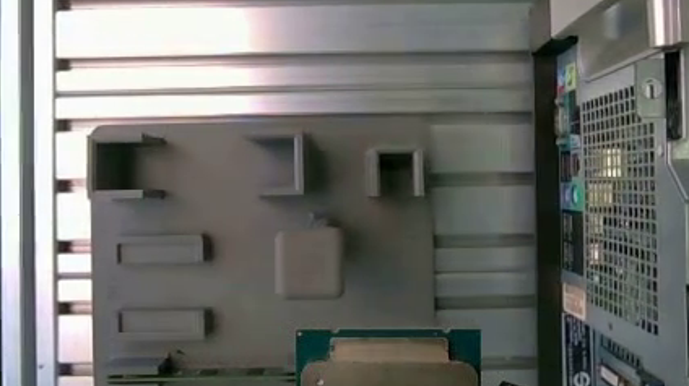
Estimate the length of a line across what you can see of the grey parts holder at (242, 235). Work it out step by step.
Actual size ≈ 21.6 cm
Edges: (93, 288), (432, 277)
Size in the image = √((432 − 93)² + (288 − 277)²) = 339 px
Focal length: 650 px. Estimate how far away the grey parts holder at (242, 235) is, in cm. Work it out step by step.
Depth = focal length × actual size ÷ size in the image = 650 × 21.6 ÷ 339 = 41.4 cm
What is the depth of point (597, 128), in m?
0.337
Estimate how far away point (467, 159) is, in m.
0.417
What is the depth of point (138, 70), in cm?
42.0
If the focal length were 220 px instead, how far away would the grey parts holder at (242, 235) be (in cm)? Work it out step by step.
Depth = focal length × actual size ÷ size in the image = 220 × 21.6 ÷ 339 = 14.0 cm
